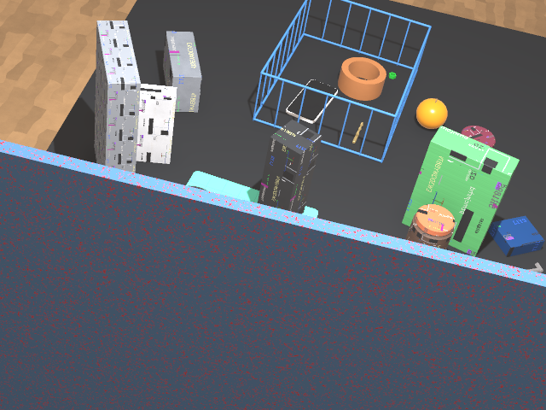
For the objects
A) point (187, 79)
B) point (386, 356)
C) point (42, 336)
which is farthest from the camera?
point (187, 79)

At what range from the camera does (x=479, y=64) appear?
2328mm

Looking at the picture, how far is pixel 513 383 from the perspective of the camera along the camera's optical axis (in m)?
1.164

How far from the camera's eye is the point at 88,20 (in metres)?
3.351

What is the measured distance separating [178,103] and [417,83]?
0.615 m

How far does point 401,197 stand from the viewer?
75.36 inches

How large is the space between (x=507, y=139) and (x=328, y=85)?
17.14 inches

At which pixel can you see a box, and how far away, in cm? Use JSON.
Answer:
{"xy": [516, 236], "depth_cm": 183.9}

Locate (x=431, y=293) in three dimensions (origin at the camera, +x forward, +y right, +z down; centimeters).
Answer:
(108.2, 18.9, 10.5)

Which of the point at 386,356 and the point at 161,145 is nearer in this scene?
the point at 386,356

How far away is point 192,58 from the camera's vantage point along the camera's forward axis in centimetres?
199.2

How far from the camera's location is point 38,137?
2.856 metres

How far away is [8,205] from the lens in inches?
44.16

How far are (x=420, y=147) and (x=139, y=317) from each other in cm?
101.2

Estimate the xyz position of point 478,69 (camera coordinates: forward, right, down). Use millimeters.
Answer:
(2310, 523, -345)

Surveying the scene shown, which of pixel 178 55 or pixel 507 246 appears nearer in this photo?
pixel 507 246

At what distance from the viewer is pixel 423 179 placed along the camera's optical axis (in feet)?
5.796

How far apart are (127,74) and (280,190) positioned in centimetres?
37.0
